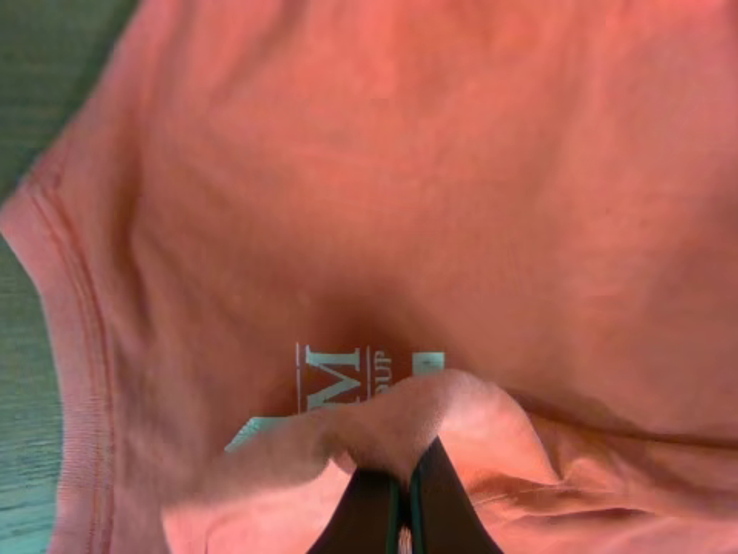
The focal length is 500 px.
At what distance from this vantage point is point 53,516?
0.219 metres

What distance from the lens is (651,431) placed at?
0.240 meters

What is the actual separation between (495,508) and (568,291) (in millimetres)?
109

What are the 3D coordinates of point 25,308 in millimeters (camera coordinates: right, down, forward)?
(-143, 13, 219)

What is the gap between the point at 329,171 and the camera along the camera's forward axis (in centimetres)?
22.9

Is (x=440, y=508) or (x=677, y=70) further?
(x=677, y=70)

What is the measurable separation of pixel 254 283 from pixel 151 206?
55 millimetres

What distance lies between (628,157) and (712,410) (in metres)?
0.137

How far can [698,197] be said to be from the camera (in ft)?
0.796

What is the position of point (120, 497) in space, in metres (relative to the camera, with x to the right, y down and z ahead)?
(-0.105, 0.094, 0.220)

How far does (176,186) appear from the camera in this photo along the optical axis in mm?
224

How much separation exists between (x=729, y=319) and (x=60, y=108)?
332 millimetres

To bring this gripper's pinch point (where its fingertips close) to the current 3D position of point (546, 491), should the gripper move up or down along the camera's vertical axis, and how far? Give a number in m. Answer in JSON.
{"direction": "down", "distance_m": 0.068}

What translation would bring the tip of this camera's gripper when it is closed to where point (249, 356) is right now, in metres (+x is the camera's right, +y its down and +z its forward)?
(-0.059, 0.001, 0.131)

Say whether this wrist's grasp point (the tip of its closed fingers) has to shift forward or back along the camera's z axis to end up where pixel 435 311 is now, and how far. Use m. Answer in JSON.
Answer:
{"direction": "forward", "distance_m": 0.138}

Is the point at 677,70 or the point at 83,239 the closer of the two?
the point at 83,239

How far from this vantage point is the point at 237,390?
0.226 metres

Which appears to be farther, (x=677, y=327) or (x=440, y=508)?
(x=677, y=327)

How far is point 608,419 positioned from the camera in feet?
0.782

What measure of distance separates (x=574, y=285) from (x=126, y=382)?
0.209 metres

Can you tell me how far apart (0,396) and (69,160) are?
10.2cm

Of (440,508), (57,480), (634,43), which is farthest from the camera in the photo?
(634,43)

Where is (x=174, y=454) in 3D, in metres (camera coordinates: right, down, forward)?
(-0.084, 0.077, 0.222)

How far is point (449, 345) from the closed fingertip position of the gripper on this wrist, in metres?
0.141

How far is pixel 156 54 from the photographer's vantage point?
0.224 metres

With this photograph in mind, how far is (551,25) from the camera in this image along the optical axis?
0.237m

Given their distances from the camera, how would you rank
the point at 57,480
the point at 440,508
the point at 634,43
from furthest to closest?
1. the point at 634,43
2. the point at 57,480
3. the point at 440,508
